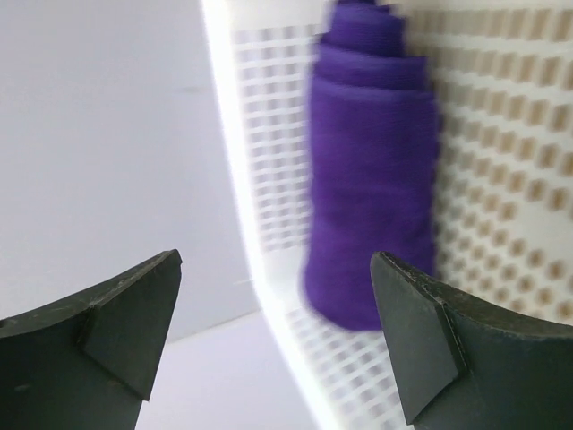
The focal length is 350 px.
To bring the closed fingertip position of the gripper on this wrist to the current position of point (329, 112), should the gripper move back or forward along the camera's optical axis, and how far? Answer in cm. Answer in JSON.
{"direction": "forward", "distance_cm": 3.6}

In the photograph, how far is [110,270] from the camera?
0.26m

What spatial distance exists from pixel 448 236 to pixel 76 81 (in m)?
0.23

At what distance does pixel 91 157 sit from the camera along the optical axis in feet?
0.71

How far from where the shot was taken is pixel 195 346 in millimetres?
314

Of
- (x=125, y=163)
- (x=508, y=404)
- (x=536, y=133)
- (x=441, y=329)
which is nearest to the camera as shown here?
(x=508, y=404)

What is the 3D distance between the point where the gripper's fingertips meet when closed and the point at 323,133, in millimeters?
80

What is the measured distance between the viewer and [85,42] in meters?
0.19

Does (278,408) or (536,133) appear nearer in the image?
(536,133)

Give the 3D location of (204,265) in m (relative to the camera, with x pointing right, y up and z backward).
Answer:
(-0.070, -0.038, -0.292)

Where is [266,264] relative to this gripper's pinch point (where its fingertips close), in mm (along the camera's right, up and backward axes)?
(-13, -21, -140)

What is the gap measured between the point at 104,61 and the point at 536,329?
0.23m

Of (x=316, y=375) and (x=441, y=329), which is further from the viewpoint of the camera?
(x=316, y=375)

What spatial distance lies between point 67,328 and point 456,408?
0.289ft

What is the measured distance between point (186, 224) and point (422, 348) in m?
0.21

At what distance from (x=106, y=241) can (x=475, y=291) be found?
0.24 meters

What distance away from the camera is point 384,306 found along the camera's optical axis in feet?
0.44

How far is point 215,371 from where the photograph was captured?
29.2 cm

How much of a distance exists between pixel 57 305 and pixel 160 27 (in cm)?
17.4

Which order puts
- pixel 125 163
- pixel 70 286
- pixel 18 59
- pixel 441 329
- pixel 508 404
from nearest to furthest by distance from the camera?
pixel 508 404 → pixel 441 329 → pixel 18 59 → pixel 125 163 → pixel 70 286

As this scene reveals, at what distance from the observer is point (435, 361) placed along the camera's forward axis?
88 mm

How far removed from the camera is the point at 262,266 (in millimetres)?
290

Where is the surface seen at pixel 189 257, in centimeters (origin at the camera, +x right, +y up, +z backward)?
(-8.0, -3.0, -28.2)

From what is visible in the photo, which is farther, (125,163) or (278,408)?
(278,408)

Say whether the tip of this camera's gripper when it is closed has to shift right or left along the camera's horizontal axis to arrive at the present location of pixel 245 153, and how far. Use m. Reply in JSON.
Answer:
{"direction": "left", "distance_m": 0.024}

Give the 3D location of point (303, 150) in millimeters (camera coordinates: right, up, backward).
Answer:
(11, 50, -249)

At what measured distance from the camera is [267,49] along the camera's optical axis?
208 millimetres
